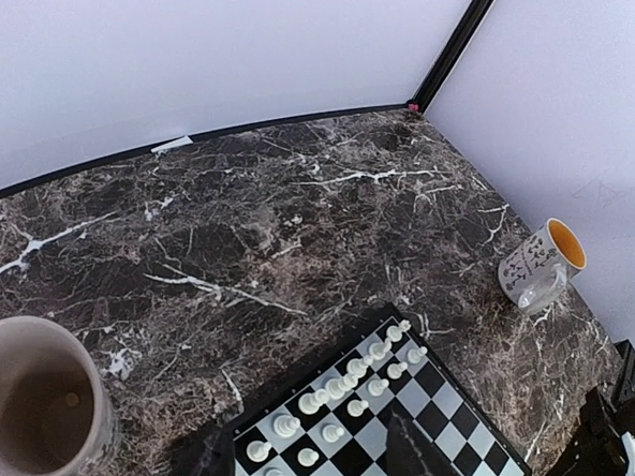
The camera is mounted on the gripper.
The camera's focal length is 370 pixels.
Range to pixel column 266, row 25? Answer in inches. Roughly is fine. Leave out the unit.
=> 17
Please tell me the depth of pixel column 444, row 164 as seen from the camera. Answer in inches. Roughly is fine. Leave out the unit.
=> 26
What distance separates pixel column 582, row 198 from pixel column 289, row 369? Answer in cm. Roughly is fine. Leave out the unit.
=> 66
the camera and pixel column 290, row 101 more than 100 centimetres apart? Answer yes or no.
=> No.
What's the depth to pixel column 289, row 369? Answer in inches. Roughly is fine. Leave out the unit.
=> 13
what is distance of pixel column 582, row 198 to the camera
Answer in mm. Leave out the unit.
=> 607
